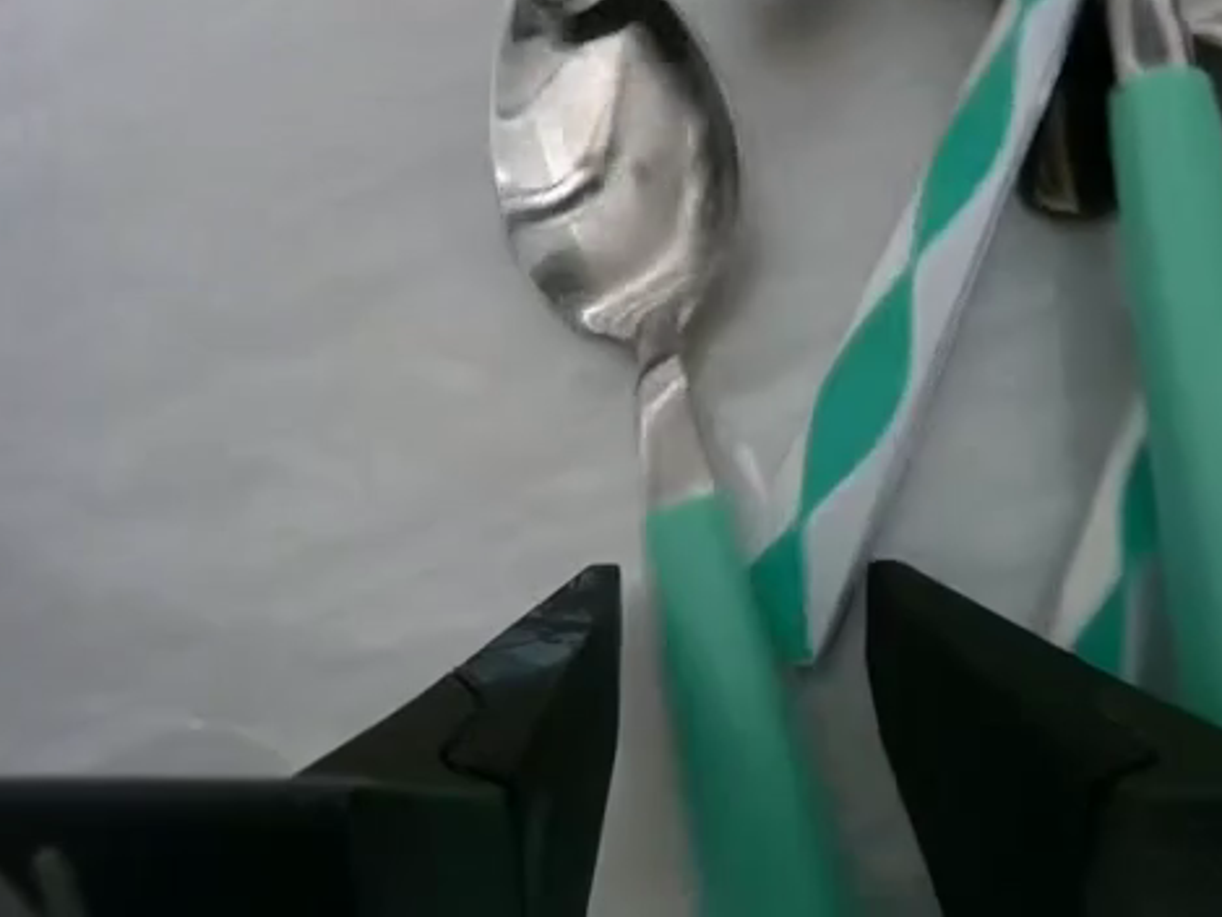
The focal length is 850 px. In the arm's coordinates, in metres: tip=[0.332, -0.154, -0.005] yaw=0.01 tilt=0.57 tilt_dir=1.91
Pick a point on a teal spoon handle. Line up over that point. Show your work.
Teal spoon handle: pixel (712, 660)
Spot straight below the gripper: (731, 603)
Offset right in the image ≈ -0.001 m
Offset up in the image ≈ -0.007 m
Image right, in the arm's axes = (cos(yaw), sin(yaw)) = (cos(0.01), sin(0.01)) = (1.000, 0.010)
Image up, in the arm's axes = (-sin(yaw), cos(yaw)) = (-0.010, 1.000)
Move = offset right × image right + offset up × image up = -0.001 × (1.000, 0.010) + (-0.007) × (-0.010, 1.000) = (-0.001, -0.007) m
Goal = tip + move = (0.332, -0.154) + (-0.001, -0.007) = (0.331, -0.161) m
Distance to move = √((-0.001)² + (-0.007)²) = 0.007 m
Lined up already (within 0.02 m)? 0.007 < 0.02, so yes
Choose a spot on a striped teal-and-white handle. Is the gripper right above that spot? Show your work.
Striped teal-and-white handle: pixel (908, 321)
Spot straight below the gripper: (731, 603)
Offset right in the image ≈ 0.023 m
Offset up in the image ≈ 0.032 m
Image right, in the arm's axes = (cos(yaw), sin(yaw)) = (cos(0.01), sin(0.01)) = (1.000, 0.010)
Image up, in the arm's axes = (-sin(yaw), cos(yaw)) = (-0.010, 1.000)
Move = offset right × image right + offset up × image up = 0.023 × (1.000, 0.010) + 0.032 × (-0.010, 1.000) = (0.023, 0.032) m
Goal = tip + move = (0.332, -0.154) + (0.023, 0.032) = (0.355, -0.122) m
Distance to move = √(0.023² + 0.032²) = 0.039 m
Lined up (within 0.02 m)? 0.039 ≥ 0.02, so no
